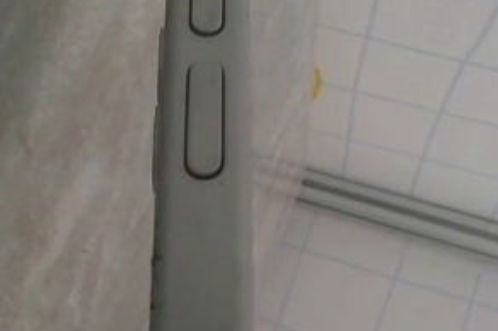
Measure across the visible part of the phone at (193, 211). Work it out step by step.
Physical span ≈ 1.0 cm
Edge pixels: (156, 211), (251, 211)
Span in the image = 251 - 156 = 95 px
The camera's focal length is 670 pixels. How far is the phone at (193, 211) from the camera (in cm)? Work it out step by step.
Distance from the camera = focal length · physical span / span in the image = 670 · 1.0 / 95 = 7.1 cm
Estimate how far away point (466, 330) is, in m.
0.660
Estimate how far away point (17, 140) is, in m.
0.147
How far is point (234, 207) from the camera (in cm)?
7.0
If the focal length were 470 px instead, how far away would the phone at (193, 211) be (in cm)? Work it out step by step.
Distance from the camera = focal length · physical span / span in the image = 470 · 1.0 / 95 = 4.9 cm
